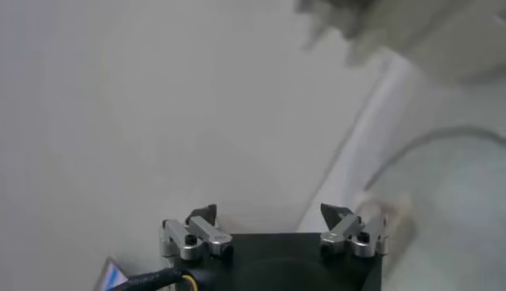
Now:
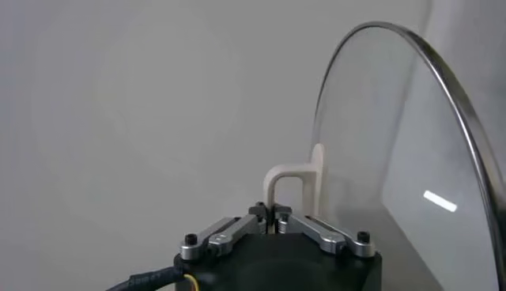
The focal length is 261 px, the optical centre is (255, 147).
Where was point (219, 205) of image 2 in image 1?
[158, 186]
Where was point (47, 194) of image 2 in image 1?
[8, 119]
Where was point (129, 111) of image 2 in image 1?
[114, 76]
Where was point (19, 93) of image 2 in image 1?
[25, 26]
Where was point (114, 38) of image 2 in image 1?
[126, 14]
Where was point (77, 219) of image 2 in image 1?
[25, 153]
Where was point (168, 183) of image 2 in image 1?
[122, 150]
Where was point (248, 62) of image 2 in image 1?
[226, 75]
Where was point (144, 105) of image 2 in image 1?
[128, 76]
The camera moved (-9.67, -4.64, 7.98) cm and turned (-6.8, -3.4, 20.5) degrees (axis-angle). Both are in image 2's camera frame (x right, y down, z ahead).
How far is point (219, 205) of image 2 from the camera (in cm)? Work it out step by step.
In image 1: (158, 186)
Lens distortion: small
Without the rotation = (158, 186) rotated by (6.8, 3.4, -20.5) degrees = (190, 183)
Parallax in x = 190 − 219 = -29 px
Pixels from centre = 190 − 255 = -65 px
Depth = (focal length × move right − pixels from centre × move ahead) ÷ parallax = (261 × (-9.67) − (-65) × 7.98) ÷ (-29) = (-2523.87 − (-518.7)) ÷ (-29) = -2005.17 ÷ (-29) = 69.1 cm
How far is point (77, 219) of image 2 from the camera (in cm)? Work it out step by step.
In image 1: (25, 153)
Lens distortion: small
Without the rotation = (25, 153) rotated by (6.8, 3.4, -20.5) degrees = (64, 196)
Parallax in y = 196 − 219 = -23 px
Pixels from centre = 196 − 147 = 49 px
Depth = (focal length × move down − pixels from centre × move ahead) ÷ parallax = (261 × (-4.64) − 49 × 7.98) ÷ (-23) = (-1211.04 − 391.02) ÷ (-23) = -1602.06 ÷ (-23) = 69.7 cm
